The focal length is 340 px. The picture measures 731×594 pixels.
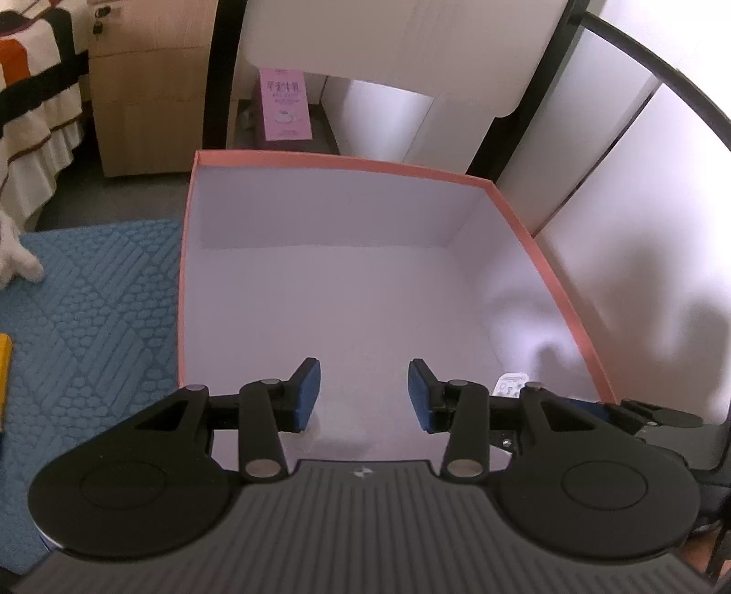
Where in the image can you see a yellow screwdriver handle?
[4,365]

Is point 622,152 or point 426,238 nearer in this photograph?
point 622,152

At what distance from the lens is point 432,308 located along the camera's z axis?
361mm

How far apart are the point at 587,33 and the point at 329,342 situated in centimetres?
42.7

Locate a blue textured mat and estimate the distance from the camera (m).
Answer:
(87, 311), 0.238 m

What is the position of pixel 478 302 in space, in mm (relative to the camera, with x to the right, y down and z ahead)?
(129, 21, 373)

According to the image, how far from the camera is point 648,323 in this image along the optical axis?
241 millimetres

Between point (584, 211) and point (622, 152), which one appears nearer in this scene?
point (622, 152)

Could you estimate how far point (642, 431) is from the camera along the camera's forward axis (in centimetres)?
14.3

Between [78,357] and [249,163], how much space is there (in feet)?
0.740

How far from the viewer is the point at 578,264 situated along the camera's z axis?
0.313 m

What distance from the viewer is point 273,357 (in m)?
0.279

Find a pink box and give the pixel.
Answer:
[525, 228]

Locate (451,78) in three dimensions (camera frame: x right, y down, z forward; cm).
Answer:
(8.2, -19.5, 27.7)

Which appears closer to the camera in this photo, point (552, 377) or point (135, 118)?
point (552, 377)

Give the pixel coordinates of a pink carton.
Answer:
[283, 109]

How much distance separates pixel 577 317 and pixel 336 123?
3.440 feet

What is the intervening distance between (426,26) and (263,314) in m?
0.294

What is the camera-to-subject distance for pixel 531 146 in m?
0.341

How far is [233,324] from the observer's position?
0.284m

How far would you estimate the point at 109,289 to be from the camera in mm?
257
